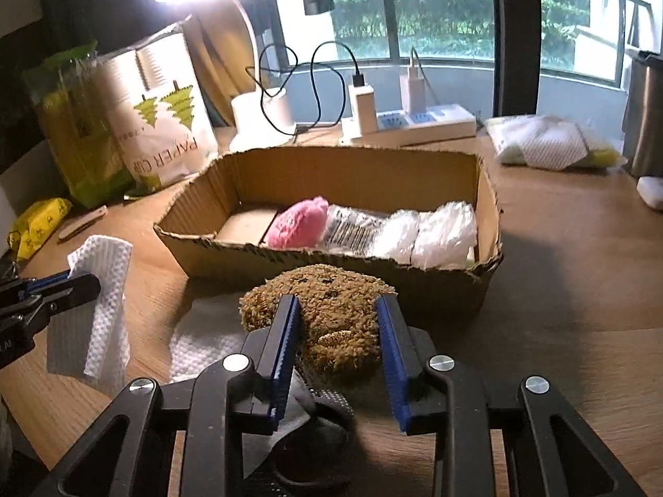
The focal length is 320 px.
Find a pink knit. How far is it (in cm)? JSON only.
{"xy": [299, 226], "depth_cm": 22.9}
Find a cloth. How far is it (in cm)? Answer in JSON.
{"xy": [88, 349], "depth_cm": 15.3}
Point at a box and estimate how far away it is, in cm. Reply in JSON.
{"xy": [212, 226], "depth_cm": 31.5}
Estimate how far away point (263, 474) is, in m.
0.12
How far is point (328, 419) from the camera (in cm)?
15.0
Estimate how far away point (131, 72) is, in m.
0.33
